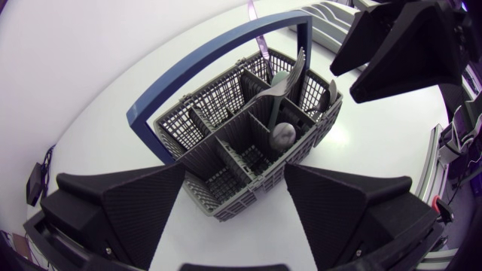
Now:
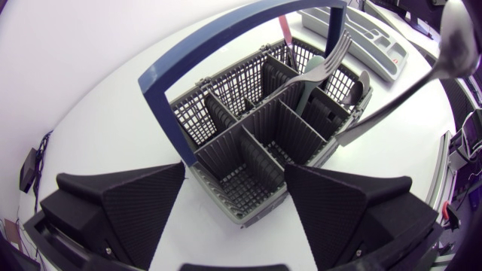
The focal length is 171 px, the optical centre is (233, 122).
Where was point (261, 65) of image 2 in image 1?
[239, 78]
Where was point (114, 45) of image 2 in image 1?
[107, 60]
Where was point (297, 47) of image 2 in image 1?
[273, 57]
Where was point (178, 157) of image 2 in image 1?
hidden
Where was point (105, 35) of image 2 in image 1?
[99, 51]
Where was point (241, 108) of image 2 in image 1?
[224, 116]
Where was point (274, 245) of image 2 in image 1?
[261, 240]
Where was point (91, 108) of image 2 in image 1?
[91, 122]
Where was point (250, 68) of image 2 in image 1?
[227, 82]
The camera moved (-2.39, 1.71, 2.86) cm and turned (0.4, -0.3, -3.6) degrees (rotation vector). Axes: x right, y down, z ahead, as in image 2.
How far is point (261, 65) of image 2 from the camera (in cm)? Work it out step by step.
In image 1: (239, 78)
Lens distortion: small
Corrected for the turn = (239, 78) rotated by (-0.4, 0.3, 3.6) degrees = (243, 80)
Parallax in x = 243 - 261 = -18 px
Pixels from centre = 243 - 233 = 10 px
Depth = (focal length · move right - pixels from centre · move ahead) / parallax = (171 · (-2.39) - 10 · 2.86) / (-18) = (-408.69 - 28.6) / (-18) = -437.29 / (-18) = 24.3 cm
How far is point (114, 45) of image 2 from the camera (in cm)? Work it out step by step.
In image 1: (107, 60)
Lens distortion: too large to triangulate
Estimated depth ≈ 44.8 cm
